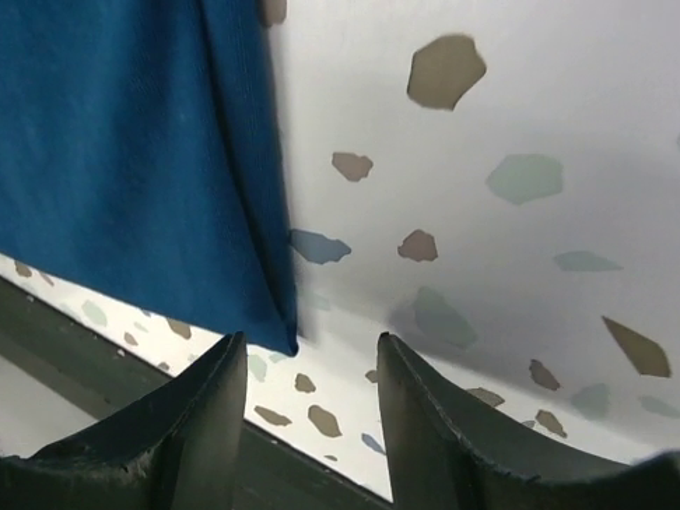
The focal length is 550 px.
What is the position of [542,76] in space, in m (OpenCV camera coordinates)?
(0.033, -0.029, 0.092)

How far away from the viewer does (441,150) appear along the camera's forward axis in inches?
4.33

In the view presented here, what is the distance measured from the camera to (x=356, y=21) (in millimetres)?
102

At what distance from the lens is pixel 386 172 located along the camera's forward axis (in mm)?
120

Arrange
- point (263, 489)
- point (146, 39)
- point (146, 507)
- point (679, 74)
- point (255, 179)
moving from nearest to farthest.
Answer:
point (146, 507) < point (679, 74) < point (146, 39) < point (255, 179) < point (263, 489)

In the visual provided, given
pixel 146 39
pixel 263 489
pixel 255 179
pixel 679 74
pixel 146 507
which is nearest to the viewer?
pixel 146 507

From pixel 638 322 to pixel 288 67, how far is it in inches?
3.47

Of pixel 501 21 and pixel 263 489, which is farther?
pixel 263 489

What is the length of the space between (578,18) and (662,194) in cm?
3.3

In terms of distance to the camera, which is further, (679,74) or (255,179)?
(255,179)

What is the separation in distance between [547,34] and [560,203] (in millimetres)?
31

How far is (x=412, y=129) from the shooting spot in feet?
0.362

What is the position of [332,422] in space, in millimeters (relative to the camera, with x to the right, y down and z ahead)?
(-3, 63, 204)

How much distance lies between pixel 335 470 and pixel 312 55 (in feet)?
0.579

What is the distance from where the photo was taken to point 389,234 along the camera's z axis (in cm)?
13.1

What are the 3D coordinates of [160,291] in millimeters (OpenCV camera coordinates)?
(-57, 12, 172)

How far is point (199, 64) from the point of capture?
4.46 inches

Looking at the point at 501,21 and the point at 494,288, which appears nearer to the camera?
the point at 501,21

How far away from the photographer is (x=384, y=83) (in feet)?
0.352

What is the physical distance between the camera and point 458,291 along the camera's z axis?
5.16 inches

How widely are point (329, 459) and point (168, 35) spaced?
0.572 ft

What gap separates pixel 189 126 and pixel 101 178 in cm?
3.8

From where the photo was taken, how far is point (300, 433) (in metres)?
0.225
